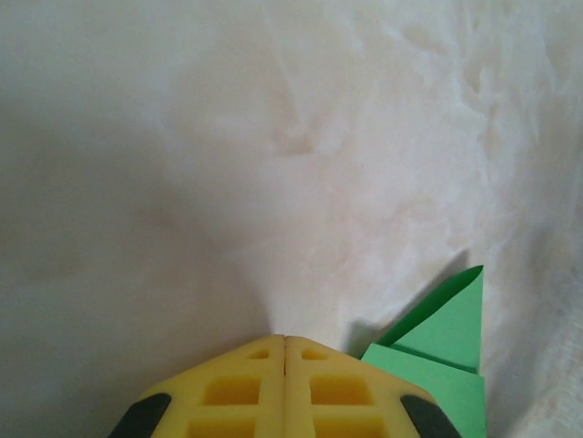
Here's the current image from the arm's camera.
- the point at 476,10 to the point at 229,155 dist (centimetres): 11.0
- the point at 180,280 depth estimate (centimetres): 7.7
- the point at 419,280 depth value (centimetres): 13.7
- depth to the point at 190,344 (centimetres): 8.1
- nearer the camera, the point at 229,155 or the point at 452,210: point at 229,155
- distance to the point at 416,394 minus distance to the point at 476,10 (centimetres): -6.5
